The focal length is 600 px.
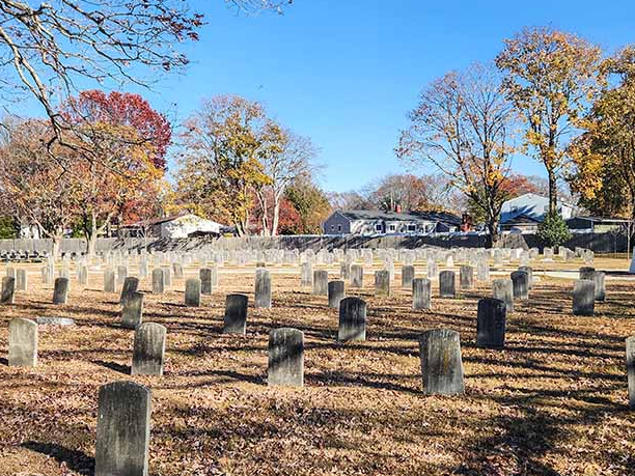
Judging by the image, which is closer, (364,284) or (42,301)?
(42,301)

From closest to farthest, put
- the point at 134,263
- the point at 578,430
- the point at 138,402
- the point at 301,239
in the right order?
1. the point at 138,402
2. the point at 578,430
3. the point at 134,263
4. the point at 301,239

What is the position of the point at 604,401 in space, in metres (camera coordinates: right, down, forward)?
(3.10, 1.78, 6.54)

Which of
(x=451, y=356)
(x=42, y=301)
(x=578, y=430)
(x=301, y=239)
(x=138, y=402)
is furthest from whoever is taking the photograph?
(x=301, y=239)

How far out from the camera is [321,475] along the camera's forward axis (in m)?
4.67

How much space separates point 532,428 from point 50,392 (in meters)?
5.32

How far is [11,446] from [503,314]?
22.8 feet

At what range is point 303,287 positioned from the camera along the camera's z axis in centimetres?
1880

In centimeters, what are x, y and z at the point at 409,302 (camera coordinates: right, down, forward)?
(225, 160, 1484)

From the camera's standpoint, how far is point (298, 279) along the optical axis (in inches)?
887

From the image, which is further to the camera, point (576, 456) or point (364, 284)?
point (364, 284)

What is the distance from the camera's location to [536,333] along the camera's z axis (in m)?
10.4

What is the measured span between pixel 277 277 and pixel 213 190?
98.0ft

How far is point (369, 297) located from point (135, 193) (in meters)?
22.6

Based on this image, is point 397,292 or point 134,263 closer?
point 397,292

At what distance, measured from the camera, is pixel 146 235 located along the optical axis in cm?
5445

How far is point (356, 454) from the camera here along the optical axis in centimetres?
508

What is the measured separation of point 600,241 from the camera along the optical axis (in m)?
48.9

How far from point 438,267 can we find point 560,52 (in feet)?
67.9

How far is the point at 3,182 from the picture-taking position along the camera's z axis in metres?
35.2

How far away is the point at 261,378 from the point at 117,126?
3.79 metres

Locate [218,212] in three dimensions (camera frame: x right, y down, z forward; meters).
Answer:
(-8.69, -2.21, 52.57)

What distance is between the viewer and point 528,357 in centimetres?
865
